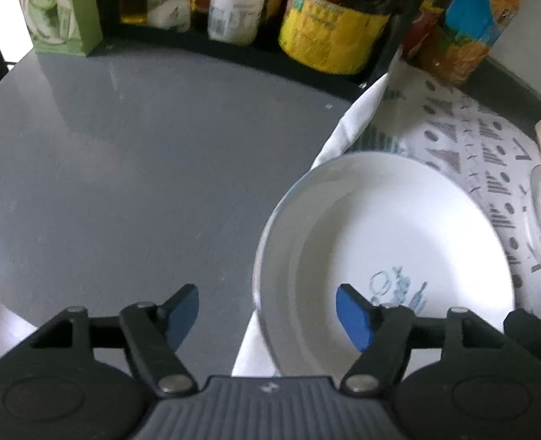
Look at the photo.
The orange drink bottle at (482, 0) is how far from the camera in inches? around 9.8 in
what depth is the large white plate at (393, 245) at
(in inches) around 9.5 in
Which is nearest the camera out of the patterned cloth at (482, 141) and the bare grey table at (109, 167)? the bare grey table
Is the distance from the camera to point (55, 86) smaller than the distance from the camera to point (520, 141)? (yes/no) yes
